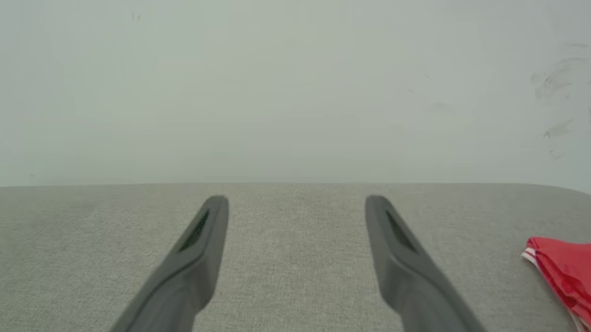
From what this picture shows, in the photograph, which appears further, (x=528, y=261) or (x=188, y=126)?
(x=188, y=126)

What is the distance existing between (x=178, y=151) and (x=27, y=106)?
0.36m

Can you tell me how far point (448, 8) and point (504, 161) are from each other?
29.4cm

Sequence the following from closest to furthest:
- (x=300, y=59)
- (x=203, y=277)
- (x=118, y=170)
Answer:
(x=203, y=277) → (x=300, y=59) → (x=118, y=170)

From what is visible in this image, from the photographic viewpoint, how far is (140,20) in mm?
650

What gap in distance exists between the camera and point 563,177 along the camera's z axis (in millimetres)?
639

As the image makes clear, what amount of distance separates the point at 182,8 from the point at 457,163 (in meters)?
0.58

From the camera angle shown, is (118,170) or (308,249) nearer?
(308,249)

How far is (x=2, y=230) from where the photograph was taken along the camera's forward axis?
41.5cm

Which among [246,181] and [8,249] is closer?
[8,249]

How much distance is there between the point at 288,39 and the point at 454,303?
23.93 inches

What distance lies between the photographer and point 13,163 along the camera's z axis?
82.6 cm

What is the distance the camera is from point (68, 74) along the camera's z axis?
71.3 cm

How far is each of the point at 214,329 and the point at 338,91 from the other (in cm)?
48.9

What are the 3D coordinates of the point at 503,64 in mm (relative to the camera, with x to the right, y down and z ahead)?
(347, -170, 586)

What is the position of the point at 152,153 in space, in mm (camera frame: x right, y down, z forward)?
(-312, -27, 751)

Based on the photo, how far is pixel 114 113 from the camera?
2.392ft

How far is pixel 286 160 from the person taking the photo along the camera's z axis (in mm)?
708

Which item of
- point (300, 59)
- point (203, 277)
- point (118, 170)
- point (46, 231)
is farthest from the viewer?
point (118, 170)

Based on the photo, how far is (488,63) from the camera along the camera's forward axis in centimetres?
59.0

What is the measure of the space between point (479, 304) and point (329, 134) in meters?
0.45

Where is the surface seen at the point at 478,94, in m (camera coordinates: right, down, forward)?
(0.317, -0.125, 0.610)

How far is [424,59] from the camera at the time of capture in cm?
60.3
